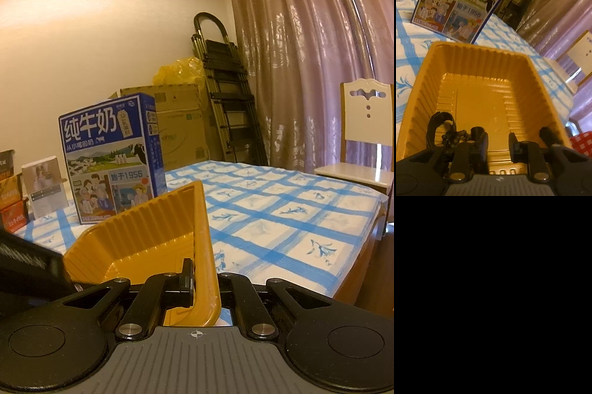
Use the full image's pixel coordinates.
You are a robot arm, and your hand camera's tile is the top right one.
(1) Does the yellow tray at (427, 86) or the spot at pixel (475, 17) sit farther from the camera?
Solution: The more distant is the spot at pixel (475, 17).
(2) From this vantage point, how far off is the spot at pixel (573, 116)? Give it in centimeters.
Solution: 150.2 cm or so.
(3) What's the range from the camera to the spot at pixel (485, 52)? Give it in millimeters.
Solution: Looks like 283 mm.
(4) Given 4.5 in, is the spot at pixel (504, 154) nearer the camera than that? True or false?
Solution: false
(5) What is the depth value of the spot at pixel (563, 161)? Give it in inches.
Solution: I'd estimate 2.6 in.
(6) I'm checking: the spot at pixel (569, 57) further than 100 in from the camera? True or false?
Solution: false
